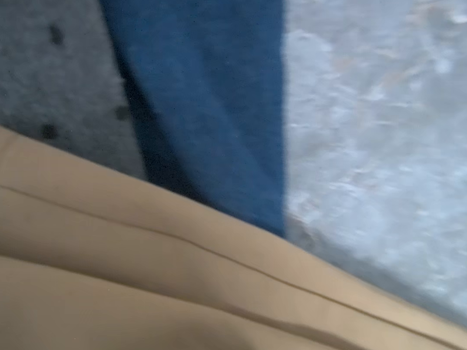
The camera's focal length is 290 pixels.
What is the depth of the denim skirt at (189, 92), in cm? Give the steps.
Real size ~ 5.7 cm
Edge pixels: (124, 93), (284, 92)
Size in the image = sqrt((284 - 124)**2 + (93 - 92)**2) = 160 px
Depth = focal length * real size / size in the image = 290 * 5.7 / 160 = 10.3 cm
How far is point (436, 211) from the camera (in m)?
0.123
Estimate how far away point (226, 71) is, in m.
0.100
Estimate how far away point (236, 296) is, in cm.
11.0
